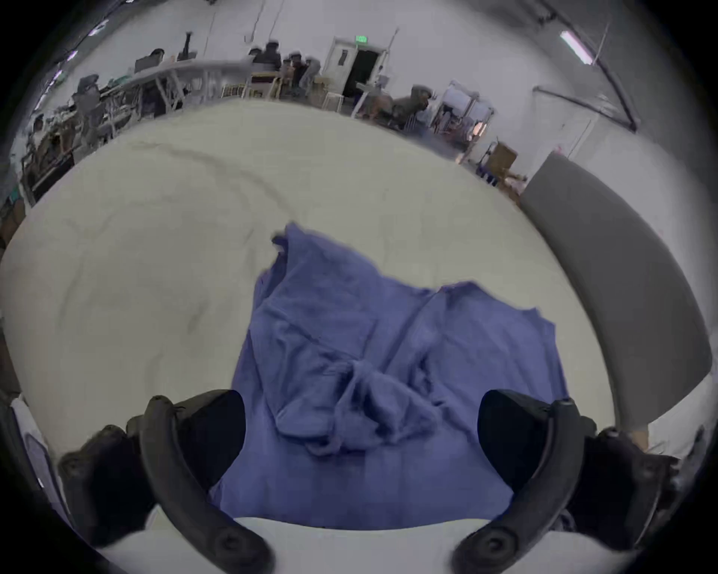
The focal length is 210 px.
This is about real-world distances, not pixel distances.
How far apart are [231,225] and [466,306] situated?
32.3 centimetres

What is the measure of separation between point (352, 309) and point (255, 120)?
2.380ft

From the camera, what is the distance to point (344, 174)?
0.400 m

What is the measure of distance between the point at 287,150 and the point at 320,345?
43.9 cm

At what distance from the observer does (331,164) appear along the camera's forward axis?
1.347 ft

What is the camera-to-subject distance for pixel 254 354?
6.13 inches

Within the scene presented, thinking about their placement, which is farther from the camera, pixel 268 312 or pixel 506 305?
pixel 506 305

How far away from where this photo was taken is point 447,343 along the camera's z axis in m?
0.225

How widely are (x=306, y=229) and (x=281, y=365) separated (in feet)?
0.569

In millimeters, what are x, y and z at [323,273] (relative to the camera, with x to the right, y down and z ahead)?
(-37, -14, 217)

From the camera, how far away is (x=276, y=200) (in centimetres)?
27.7

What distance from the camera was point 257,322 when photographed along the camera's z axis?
0.170 m

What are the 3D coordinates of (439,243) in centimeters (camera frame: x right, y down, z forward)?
(14.5, -7.9, 36.1)

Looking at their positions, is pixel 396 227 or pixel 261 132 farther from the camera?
pixel 261 132

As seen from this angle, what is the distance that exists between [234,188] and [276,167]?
10.7cm

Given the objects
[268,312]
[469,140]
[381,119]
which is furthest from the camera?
[469,140]

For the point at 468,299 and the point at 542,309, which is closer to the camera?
the point at 468,299

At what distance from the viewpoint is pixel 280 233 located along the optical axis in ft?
0.791

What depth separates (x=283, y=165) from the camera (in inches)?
13.61

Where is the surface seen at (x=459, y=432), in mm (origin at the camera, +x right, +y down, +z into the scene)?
(98, 142, 162)

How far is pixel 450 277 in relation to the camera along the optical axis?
1.028 ft

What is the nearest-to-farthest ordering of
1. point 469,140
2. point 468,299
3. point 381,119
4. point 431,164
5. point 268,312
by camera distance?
point 268,312 → point 468,299 → point 431,164 → point 381,119 → point 469,140

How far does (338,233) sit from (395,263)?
0.284 feet
